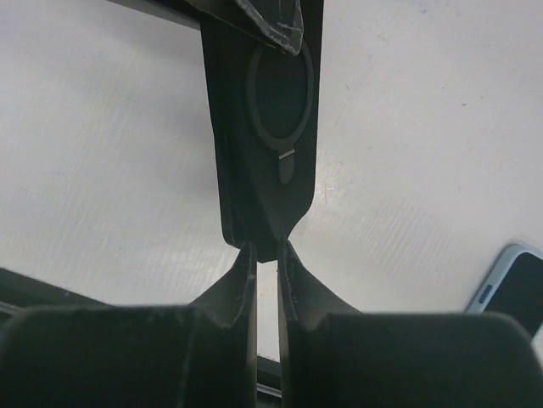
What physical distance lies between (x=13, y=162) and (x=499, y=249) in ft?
1.28

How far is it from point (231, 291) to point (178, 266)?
0.552 feet

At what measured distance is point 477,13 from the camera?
9.81 inches

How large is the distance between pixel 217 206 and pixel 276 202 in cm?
9.4

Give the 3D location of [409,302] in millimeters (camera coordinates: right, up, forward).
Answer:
(121, -83, 291)

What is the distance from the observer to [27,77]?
0.21 m

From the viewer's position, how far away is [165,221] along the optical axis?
0.24 metres

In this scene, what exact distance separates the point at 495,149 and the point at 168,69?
267 millimetres

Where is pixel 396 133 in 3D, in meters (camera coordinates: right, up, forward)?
(0.097, 0.058, 0.258)

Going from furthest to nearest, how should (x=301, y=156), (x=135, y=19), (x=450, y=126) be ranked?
(x=450, y=126) > (x=135, y=19) > (x=301, y=156)

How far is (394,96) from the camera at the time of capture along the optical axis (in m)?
0.25

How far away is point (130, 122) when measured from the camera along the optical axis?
8.87 inches

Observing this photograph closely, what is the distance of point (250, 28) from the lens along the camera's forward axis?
119mm

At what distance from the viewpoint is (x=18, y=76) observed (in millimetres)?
209

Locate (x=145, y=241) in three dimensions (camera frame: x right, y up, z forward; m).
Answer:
(-0.094, -0.024, 0.243)

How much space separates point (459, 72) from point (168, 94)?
222mm

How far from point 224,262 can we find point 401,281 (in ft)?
0.50

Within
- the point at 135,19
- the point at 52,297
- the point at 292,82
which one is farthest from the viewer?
the point at 52,297

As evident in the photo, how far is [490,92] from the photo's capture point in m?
0.26

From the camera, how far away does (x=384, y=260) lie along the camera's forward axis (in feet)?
0.92

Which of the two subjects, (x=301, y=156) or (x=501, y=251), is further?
(x=501, y=251)

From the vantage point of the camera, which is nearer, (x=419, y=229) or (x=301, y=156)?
(x=301, y=156)

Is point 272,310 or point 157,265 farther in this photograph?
point 272,310
